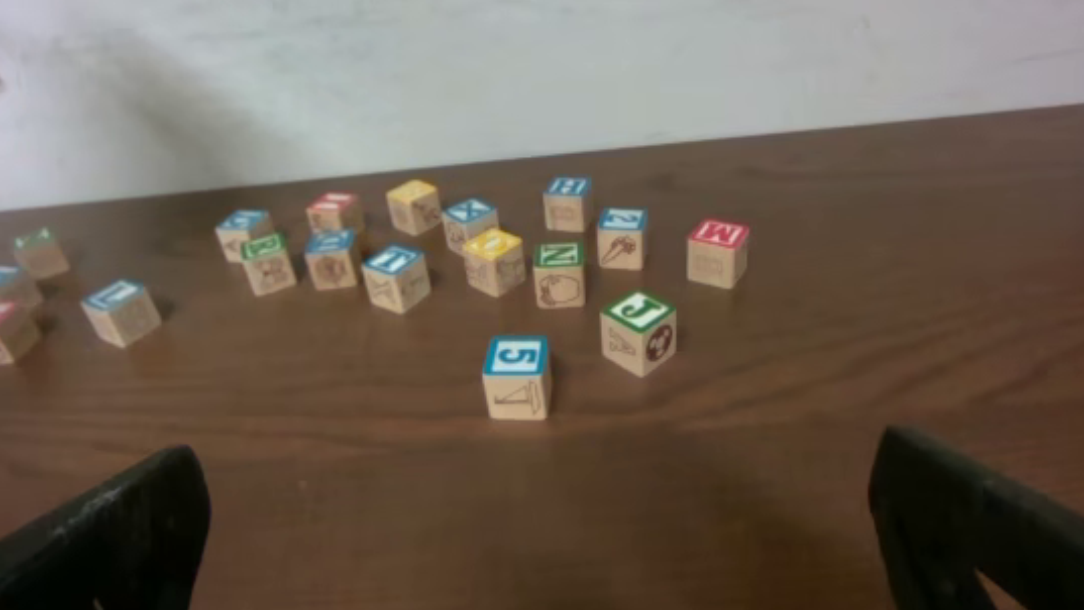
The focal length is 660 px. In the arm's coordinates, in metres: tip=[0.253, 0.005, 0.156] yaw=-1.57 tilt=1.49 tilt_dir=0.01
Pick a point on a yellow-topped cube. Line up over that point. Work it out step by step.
Yellow-topped cube: pixel (412, 200)
Going straight down, the gripper lands: below the picture
Gap right in the picture ≈ -0.102 m
Gap up in the picture ≈ 0.389 m
Picture right, in the arm's axes = (cos(yaw), sin(yaw)) = (cos(-1.57), sin(-1.57)) = (0.001, -1.000)
Picture up, in the arm's axes = (-sin(yaw), cos(yaw)) = (1.000, 0.001)
Move = gap right × picture right + gap up × picture up = -0.102 × (0.001, -1.000) + 0.389 × (1.000, 0.001) = (0.389, 0.102) m
Goal = tip + move = (0.253, 0.005) + (0.389, 0.102) = (0.642, 0.107) m
Distance to move = √(0.389² + 0.102²) = 0.402 m
Lined up already (within 0.02 m)? 0.402 ≥ 0.02, so no
